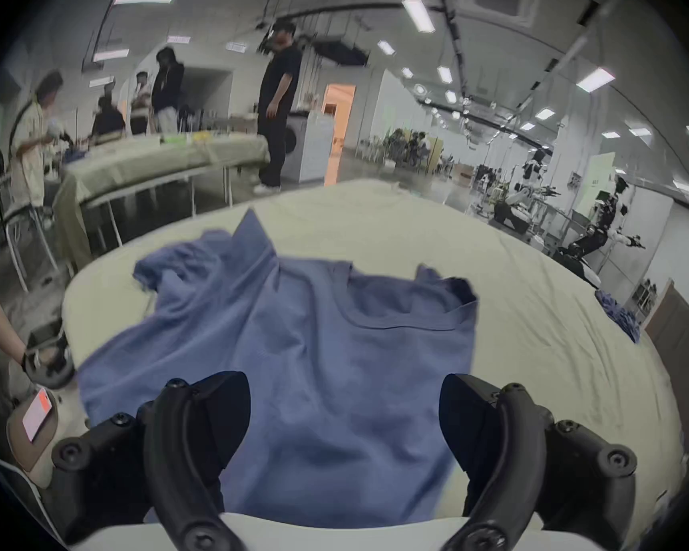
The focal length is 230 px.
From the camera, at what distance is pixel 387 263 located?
359 mm

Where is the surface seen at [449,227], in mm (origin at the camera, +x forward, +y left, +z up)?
(638, -321, 148)

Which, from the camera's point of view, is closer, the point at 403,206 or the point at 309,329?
the point at 309,329

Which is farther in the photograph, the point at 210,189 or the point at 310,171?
the point at 310,171

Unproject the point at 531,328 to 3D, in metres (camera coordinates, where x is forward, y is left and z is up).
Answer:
(0.291, -0.314, -0.090)

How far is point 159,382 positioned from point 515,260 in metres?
0.79

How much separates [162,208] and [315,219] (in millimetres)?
1993

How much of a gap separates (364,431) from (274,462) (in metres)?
0.07

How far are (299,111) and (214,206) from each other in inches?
53.84

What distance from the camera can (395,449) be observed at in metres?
0.13

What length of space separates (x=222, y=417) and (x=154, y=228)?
1.89 metres

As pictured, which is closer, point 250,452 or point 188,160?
point 250,452

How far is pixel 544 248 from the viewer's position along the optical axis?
2644 millimetres

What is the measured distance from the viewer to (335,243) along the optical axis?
1.249 feet

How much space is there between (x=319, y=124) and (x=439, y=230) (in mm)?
2298

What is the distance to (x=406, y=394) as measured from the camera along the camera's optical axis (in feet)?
0.56

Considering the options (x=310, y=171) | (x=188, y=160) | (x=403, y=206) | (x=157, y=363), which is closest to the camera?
(x=157, y=363)

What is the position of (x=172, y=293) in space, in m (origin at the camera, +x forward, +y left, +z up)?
(0.178, 0.165, -0.017)

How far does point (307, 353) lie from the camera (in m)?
0.18

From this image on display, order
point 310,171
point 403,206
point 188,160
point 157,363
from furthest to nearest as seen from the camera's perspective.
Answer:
point 310,171 → point 188,160 → point 403,206 → point 157,363

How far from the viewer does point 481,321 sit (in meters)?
0.28

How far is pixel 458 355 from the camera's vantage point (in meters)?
0.21

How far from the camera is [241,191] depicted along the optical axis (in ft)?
6.23
